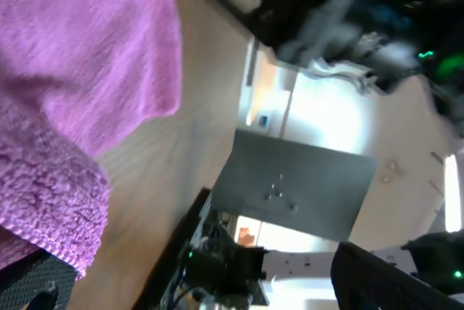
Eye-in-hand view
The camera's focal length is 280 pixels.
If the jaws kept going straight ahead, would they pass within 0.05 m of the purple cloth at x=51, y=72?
No.
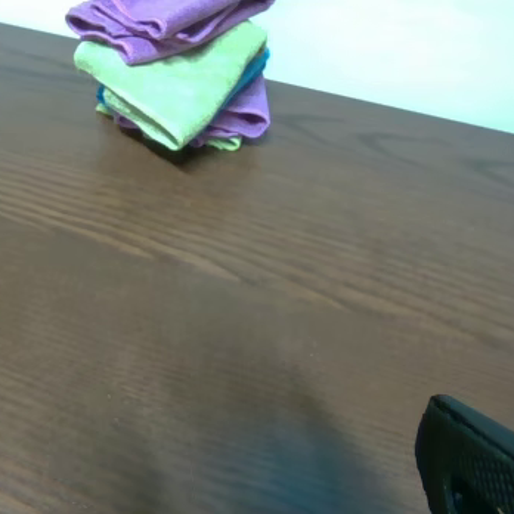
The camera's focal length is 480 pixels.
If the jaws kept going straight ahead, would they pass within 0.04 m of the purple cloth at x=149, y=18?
No.
